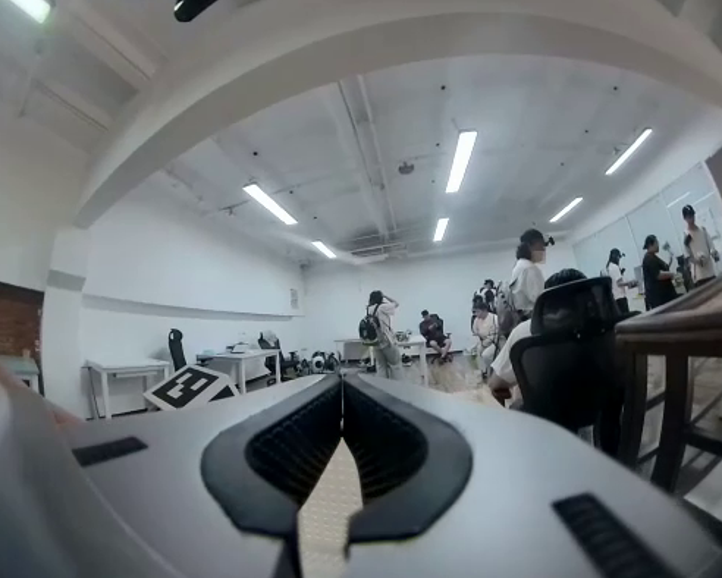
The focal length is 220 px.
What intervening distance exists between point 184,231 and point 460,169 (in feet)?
13.720

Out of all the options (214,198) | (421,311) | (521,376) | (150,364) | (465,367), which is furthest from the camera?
(421,311)

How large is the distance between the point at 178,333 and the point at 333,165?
3359 mm

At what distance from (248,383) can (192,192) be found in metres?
3.755

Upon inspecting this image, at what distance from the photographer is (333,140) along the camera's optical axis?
2.606m

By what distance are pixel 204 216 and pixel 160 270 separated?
4.306 feet

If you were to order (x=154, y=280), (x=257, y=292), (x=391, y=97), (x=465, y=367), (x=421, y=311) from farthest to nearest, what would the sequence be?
(x=421, y=311) > (x=257, y=292) > (x=465, y=367) > (x=154, y=280) > (x=391, y=97)

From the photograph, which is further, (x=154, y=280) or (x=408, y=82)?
(x=154, y=280)

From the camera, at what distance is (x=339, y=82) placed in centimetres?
170.3

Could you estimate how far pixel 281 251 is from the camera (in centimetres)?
568.6

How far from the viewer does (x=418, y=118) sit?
2480 millimetres

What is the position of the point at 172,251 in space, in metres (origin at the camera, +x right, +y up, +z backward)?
(-2.876, 0.523, -2.717)

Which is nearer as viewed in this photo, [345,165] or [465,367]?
[345,165]

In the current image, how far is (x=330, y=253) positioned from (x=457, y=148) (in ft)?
12.395

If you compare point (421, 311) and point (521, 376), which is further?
point (421, 311)

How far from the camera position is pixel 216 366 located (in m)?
3.463

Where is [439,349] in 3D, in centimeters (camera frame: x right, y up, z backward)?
(182.6, -142.6, -506.1)

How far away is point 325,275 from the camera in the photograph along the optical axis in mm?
6454

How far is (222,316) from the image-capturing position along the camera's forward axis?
3.739m

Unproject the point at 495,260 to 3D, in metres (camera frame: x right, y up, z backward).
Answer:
(3.655, 0.721, -5.607)

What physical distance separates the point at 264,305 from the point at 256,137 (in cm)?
367.9

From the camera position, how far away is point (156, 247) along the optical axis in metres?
2.445

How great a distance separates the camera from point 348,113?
2107mm
